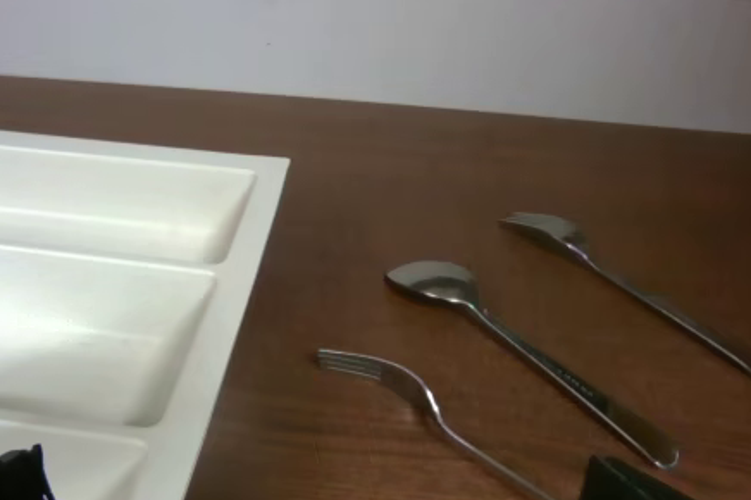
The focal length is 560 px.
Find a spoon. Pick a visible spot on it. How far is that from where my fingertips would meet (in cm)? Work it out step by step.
Where the fingertips would meet: pixel (307, 481), depth ~ 9.5 cm
Spoon: pixel (434, 280), depth ~ 35.5 cm
Ahead = object depth - fingertip depth = 35.5 - 9.5 = 26.0 cm
Right of the fingertips ~ 8.0 cm
Down from the fingertips ~ -3.2 cm
Straight-line distance = sqrt(ahead**2 + right**2 + down**2) = sqrt(26.0**2 + 8.0**2 + (-3.2)**2) = 27.4 cm
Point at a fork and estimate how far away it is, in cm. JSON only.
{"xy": [552, 231], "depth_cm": 39.9}
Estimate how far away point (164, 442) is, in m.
0.214
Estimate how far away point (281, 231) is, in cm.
40.6
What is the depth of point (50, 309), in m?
0.321
